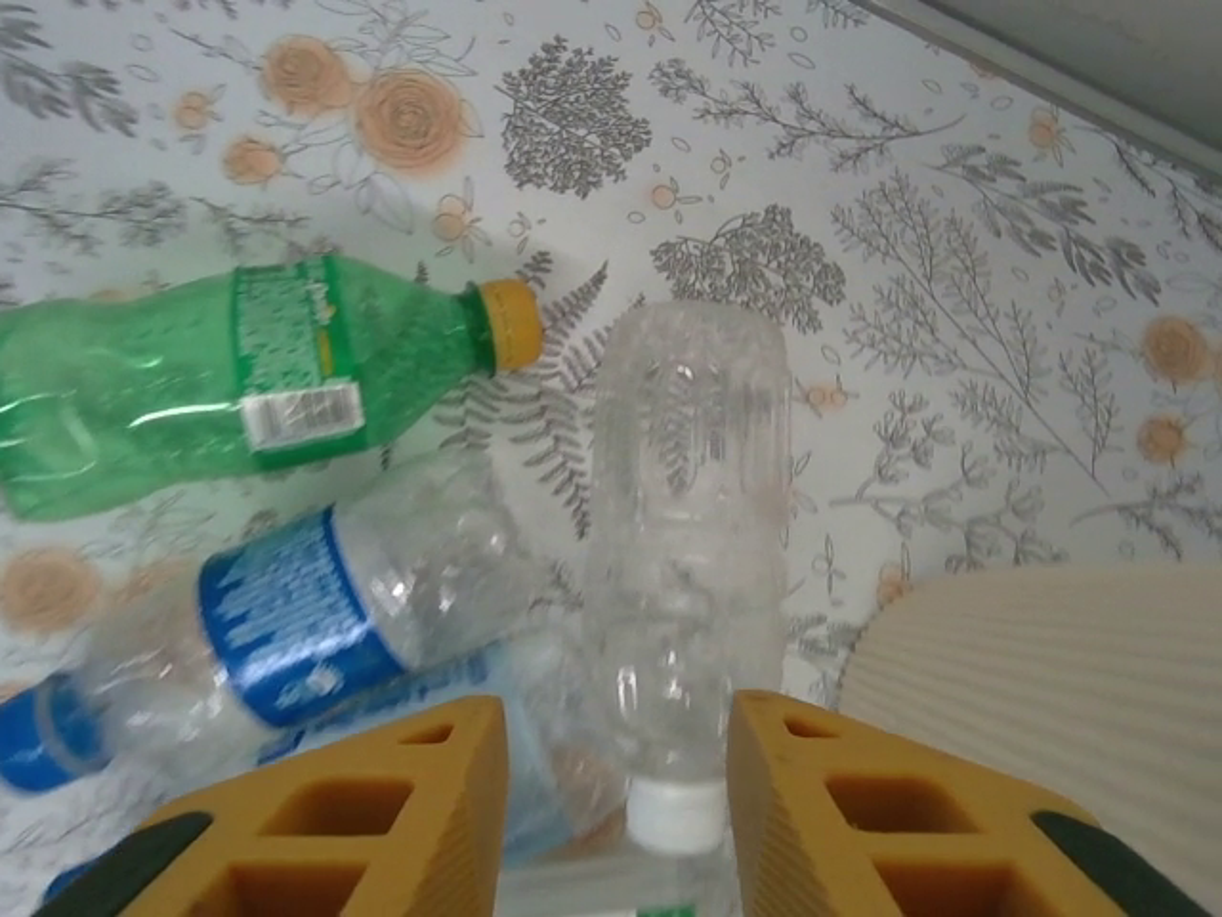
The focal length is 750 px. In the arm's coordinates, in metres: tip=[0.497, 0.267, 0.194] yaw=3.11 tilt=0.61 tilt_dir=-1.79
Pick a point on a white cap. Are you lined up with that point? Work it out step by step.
White cap: pixel (676, 816)
Going straight down, the gripper lands at: (558, 629)
Error right in the picture ≈ 0.035 m
Error up in the picture ≈ -0.054 m
Picture right, in the arm's axes = (cos(yaw), sin(yaw)) = (cos(3.11), sin(3.11)) = (-1.000, 0.032)
Picture up, in the arm's axes = (-sin(yaw), cos(yaw)) = (-0.032, -1.000)
Move = error right · picture right + error up · picture up = 0.035 · (-1.000, 0.032) + (-0.054) · (-0.032, -1.000) = (-0.033, 0.055) m
Goal = tip + move = (0.497, 0.267) + (-0.033, 0.055) = (0.464, 0.322) m
Length of the move = √((-0.033)² + 0.055²) = 0.064 m
Lined up (within 0.02 m)? 0.064 ≥ 0.02, so no
